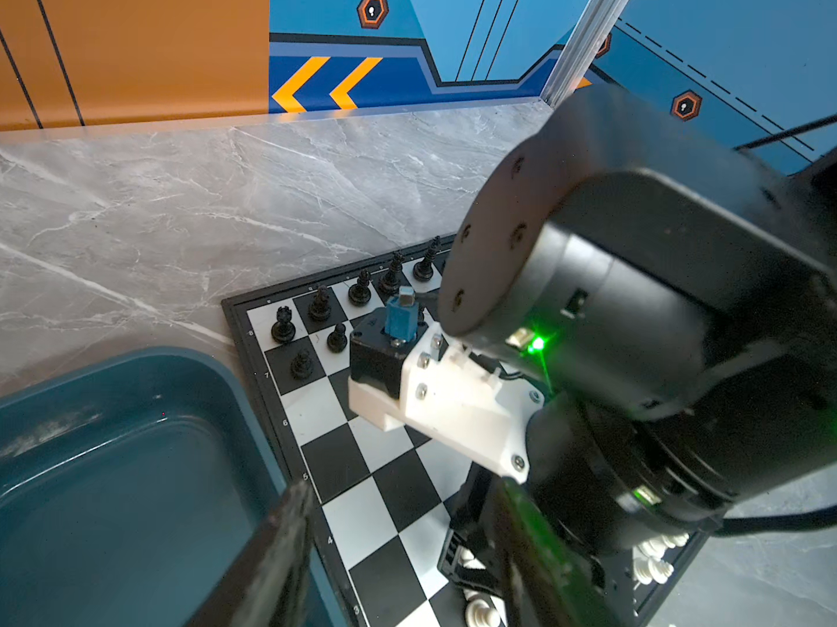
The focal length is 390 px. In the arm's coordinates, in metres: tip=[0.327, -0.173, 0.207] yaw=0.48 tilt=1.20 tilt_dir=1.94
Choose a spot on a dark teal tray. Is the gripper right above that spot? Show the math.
Dark teal tray: pixel (39, 479)
Spot straight below the gripper: (312, 586)
Error right in the picture ≈ -0.162 m
Error up in the picture ≈ 0.045 m
Picture right, in the arm's axes = (cos(yaw), sin(yaw)) = (cos(0.48), sin(0.48)) = (0.887, 0.462)
Picture up, in the arm's axes = (-sin(yaw), cos(yaw)) = (-0.462, 0.887)
Move = error right · picture right + error up · picture up = -0.162 · (0.887, 0.462) + 0.045 · (-0.462, 0.887) = (-0.164, -0.035) m
Target = tip + move = (0.327, -0.173) + (-0.164, -0.035) = (0.163, -0.208) m
Distance to move = √((-0.164)² + (-0.035)²) = 0.168 m
Lined up (within 0.02 m)? 0.168 ≥ 0.02, so no
